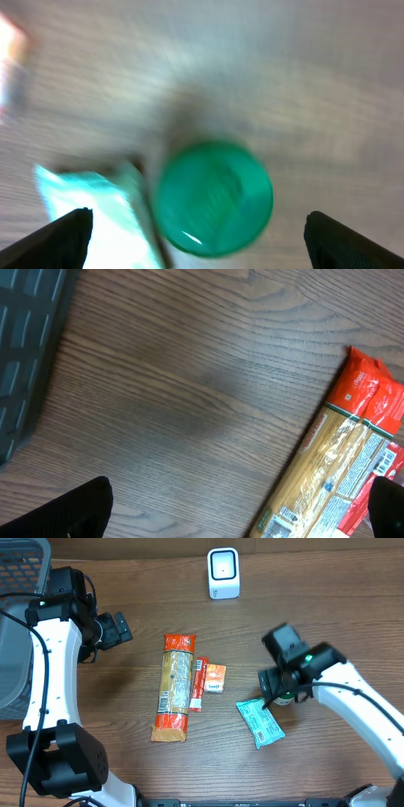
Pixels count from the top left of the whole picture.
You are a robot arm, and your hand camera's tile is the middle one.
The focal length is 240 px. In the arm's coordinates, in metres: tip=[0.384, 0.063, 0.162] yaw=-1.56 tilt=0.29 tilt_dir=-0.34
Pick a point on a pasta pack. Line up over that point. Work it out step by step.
Pasta pack: at (347, 456)
Going straight down, the gripper lands at: (219, 405)
Gap right in the image ≈ 0.131 m
Gap up in the image ≈ -0.047 m
Image right, in the arm's axes = (cos(yaw), sin(yaw)) = (cos(-1.56), sin(-1.56)) = (0.011, -1.000)
Image up, in the arm's axes = (-sin(yaw), cos(yaw)) = (1.000, 0.011)
Move = gap right × image right + gap up × image up = 0.131 × (0.011, -1.000) + (-0.047) × (1.000, 0.011) = (-0.046, -0.132) m
Goal = tip + move = (0.384, 0.063) + (-0.046, -0.132) = (0.338, -0.069) m
Distance to move = √((-0.046)² + (-0.132)²) = 0.140 m
Lined up before moving (within 0.02 m)? 0.140 ≥ 0.02, so no
